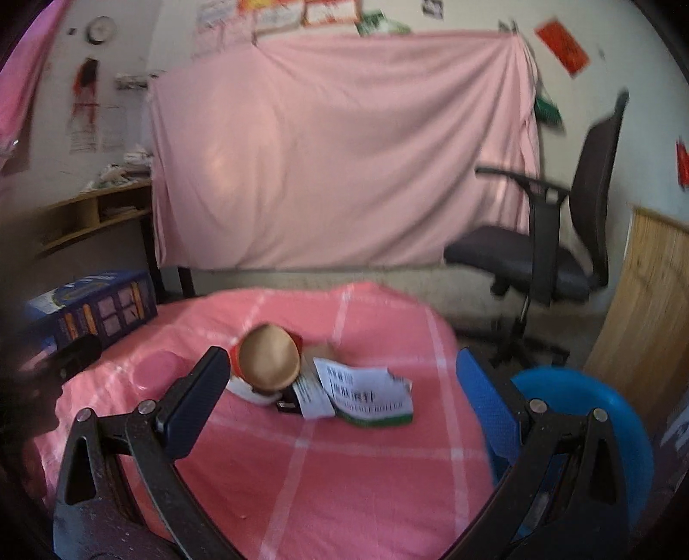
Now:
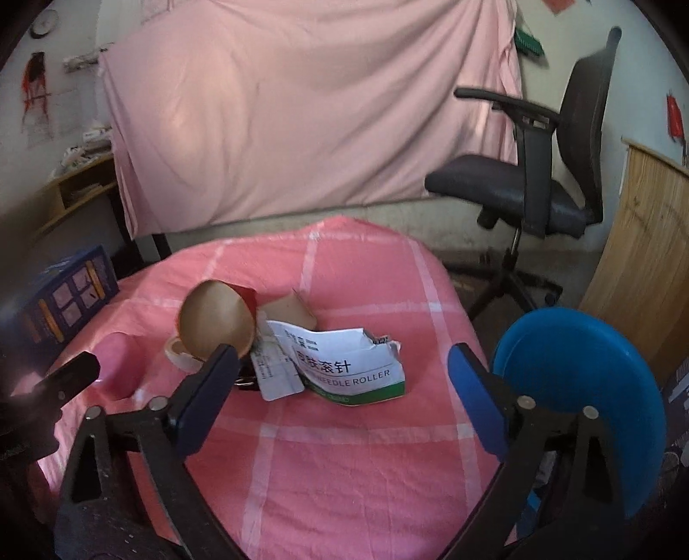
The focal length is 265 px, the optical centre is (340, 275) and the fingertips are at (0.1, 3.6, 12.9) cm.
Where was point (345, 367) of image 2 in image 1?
[370, 396]
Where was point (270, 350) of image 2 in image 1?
[310, 381]
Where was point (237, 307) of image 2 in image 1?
[287, 348]
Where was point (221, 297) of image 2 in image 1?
[275, 338]
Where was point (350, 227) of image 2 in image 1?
[376, 293]
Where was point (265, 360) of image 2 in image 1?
[305, 389]
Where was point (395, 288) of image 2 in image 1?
[410, 345]
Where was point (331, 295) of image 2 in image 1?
[358, 347]
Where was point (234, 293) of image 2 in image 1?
[288, 337]
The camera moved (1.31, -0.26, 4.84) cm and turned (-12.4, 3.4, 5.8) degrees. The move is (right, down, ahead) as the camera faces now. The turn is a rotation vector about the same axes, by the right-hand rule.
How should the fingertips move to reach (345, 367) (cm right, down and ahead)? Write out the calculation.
Same point in image 1: (370, 396)
Lens distortion: too large to triangulate
Estimated depth ≈ 11.7 cm
Right of the camera = (x − centre x) × depth ÷ focal length = (345 − 340) × 11.7 ÷ 265 = 0.2 cm
Down from the camera = (y − centre y) × depth ÷ focal length = (367 − 275) × 11.7 ÷ 265 = 4.1 cm
From the fingertips = (right, down, depth) − fingertips = (0.2, 4.1, 11.7) − (0.1, 3.6, 12.9) = (0.1, 0.5, -1.2) cm
Would closing now pinch that exact spot? yes
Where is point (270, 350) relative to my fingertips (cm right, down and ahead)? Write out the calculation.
Same point in image 1: (310, 381)
Lens distortion: small
Corrected for the turn = (310, 381) rotated by (12.4, -3.4, -5.8) degrees = (304, 323)
Shift in x = 304 − 270 = 34 px
Pixels from centre = 304 − 340 = -36 px
Depth = (focal length × move right − pixels from centre × move ahead) ÷ shift = (265 × 1.31 − (-36) × 4.84) ÷ 34 = (347.15 − (-174.24)) ÷ 34 = 521.39 ÷ 34 = 15.3 cm
Right of the camera ≈ -4.3 cm
Down from the camera ≈ 4.5 cm
From the fingertips = (right, down, depth) − fingertips = (-4.3, 4.5, 15.3) − (0.1, 3.6, 12.9) = (-4.4, 0.9, 2.4) cm
Would closing now pinch that exact spot? no
